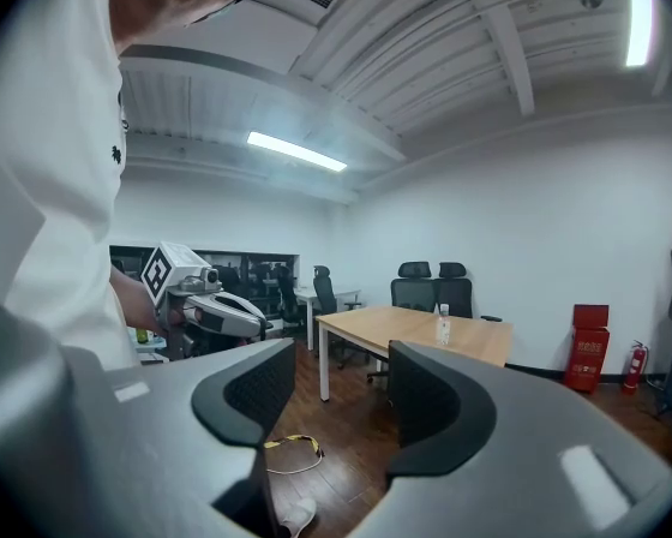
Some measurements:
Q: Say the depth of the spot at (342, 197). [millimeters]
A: 2593 millimeters
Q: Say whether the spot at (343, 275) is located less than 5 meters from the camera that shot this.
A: yes
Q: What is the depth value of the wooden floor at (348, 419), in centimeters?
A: 96.6 centimeters
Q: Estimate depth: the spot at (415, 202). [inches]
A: 74.8 inches
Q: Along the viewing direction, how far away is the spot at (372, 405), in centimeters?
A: 108.5 centimeters
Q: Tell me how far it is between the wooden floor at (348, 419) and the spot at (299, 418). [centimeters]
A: 30.9 centimeters
